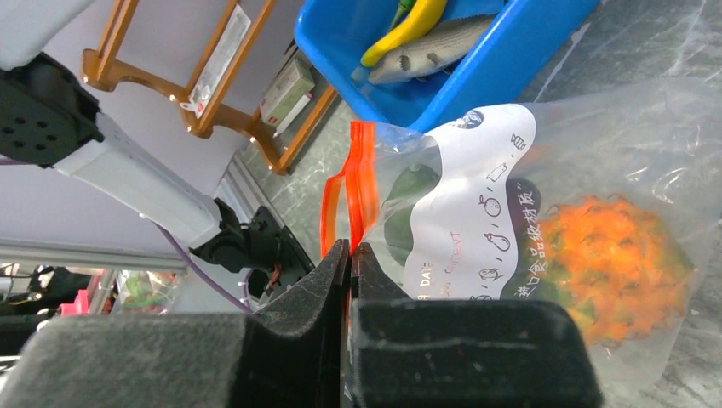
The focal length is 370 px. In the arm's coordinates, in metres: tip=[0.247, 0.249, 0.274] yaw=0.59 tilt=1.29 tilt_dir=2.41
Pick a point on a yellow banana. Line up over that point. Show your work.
Yellow banana: at (420, 21)
Going straight down, the gripper lands at: (552, 292)
Error right in the image ~ -0.095 m
Error up in the image ~ 0.343 m
Image right, in the arm's axes = (cos(yaw), sin(yaw)) = (cos(0.59), sin(0.59)) = (0.831, 0.556)
Image up, in the arm's axes = (-sin(yaw), cos(yaw)) = (-0.556, 0.831)
Move = error right * image right + error up * image up = -0.095 * (0.831, 0.556) + 0.343 * (-0.556, 0.831) = (-0.270, 0.232) m
New position = tip + move = (0.247, 0.249) + (-0.270, 0.232) = (-0.023, 0.481) m
Length of the move = sqrt((-0.270)**2 + 0.232**2) = 0.356 m
Lined up already (within 0.02 m)? 0.356 >= 0.02, so no
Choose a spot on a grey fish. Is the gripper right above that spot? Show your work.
Grey fish: at (425, 55)
Going straight down, the gripper lands at: (552, 292)
Error right in the image ~ -0.087 m
Error up in the image ~ 0.280 m
Image right, in the arm's axes = (cos(yaw), sin(yaw)) = (cos(0.59), sin(0.59)) = (0.831, 0.556)
Image up, in the arm's axes = (-sin(yaw), cos(yaw)) = (-0.556, 0.831)
Move = error right * image right + error up * image up = -0.087 * (0.831, 0.556) + 0.280 * (-0.556, 0.831) = (-0.228, 0.184) m
New position = tip + move = (0.247, 0.249) + (-0.228, 0.184) = (0.019, 0.433) m
Length of the move = sqrt((-0.228)**2 + 0.184**2) = 0.293 m
Lined up (within 0.02 m)? 0.293 >= 0.02, so no
